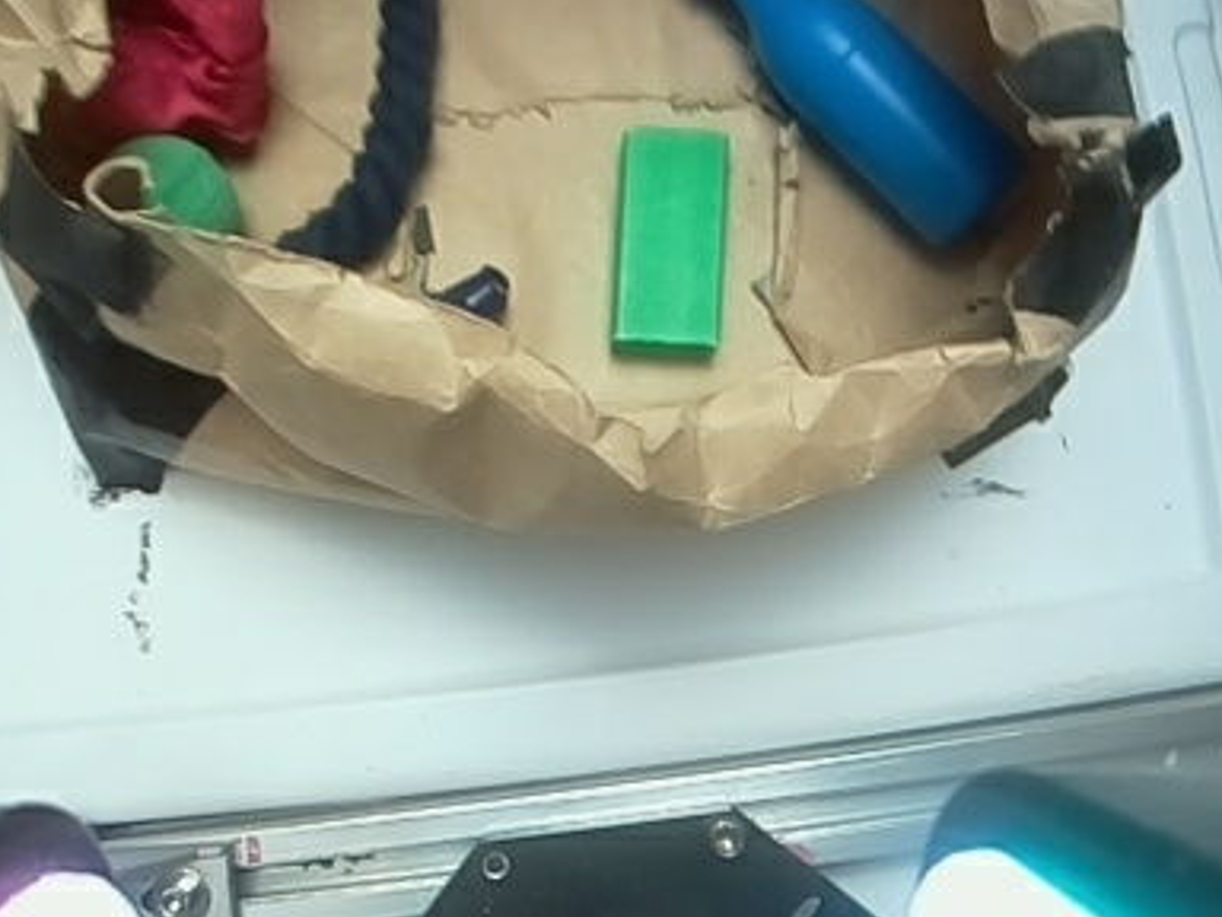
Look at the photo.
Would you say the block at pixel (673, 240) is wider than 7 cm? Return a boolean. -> false
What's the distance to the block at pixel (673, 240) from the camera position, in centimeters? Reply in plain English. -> The block at pixel (673, 240) is at a depth of 28.7 cm.
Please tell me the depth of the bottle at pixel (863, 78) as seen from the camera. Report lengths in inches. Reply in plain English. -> The camera sees the bottle at pixel (863, 78) at a depth of 10.6 in.
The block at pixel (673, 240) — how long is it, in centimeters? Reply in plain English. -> End to end, the block at pixel (673, 240) spans about 6.5 cm.
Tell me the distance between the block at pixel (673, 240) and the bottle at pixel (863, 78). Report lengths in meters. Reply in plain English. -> The bottle at pixel (863, 78) lies at a distance from the block at pixel (673, 240) of about 0.064 m.
